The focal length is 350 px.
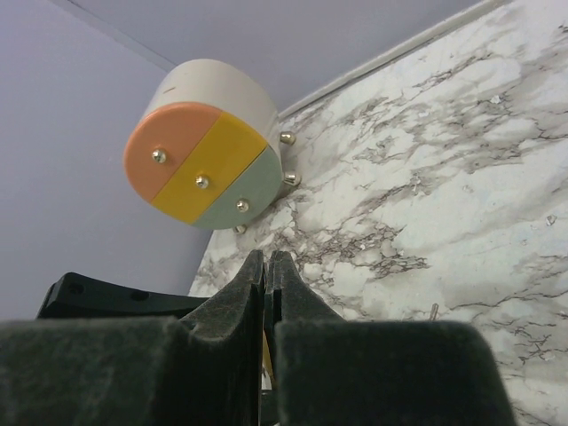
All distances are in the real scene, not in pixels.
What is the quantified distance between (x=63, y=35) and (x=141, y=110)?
0.194 m

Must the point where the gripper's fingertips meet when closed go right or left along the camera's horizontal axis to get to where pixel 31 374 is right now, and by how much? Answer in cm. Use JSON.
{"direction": "left", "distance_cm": 1.6}

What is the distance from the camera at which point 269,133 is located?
552mm

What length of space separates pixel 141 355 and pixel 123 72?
0.846 metres

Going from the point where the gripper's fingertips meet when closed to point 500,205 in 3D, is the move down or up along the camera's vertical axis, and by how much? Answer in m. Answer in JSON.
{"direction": "up", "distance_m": 0.026}

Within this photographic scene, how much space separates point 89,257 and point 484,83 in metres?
0.708

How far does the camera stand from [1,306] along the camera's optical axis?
23.45 inches

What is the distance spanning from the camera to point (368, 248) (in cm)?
39.7

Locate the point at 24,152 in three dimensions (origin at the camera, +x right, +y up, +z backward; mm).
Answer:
(-478, 114, -631)

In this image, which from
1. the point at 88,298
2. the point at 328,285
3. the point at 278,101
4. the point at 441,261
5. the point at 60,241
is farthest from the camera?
the point at 278,101

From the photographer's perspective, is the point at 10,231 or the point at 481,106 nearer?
the point at 481,106

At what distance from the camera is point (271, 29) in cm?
61.2

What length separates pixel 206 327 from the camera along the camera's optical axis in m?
0.072

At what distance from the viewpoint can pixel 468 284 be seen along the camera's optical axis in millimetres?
290

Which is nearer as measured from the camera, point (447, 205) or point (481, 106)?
point (447, 205)

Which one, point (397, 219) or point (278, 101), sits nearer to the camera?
point (397, 219)

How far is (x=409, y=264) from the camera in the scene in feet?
1.131

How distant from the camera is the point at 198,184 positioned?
539 mm

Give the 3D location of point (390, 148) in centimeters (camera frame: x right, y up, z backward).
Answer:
(13.4, 8.5, -44.8)

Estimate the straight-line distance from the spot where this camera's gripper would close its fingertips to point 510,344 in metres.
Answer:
0.208

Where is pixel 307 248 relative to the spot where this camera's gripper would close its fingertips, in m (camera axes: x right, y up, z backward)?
(0.037, -0.028, -0.338)

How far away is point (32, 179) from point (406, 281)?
66.7 centimetres

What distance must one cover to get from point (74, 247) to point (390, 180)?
0.593 m

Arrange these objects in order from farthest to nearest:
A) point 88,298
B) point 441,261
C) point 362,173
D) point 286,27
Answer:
point 286,27 → point 362,173 → point 441,261 → point 88,298

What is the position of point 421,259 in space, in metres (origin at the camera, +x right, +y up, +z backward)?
(0.131, -0.043, -0.337)

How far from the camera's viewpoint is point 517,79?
34.4cm

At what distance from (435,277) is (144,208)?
61.5cm
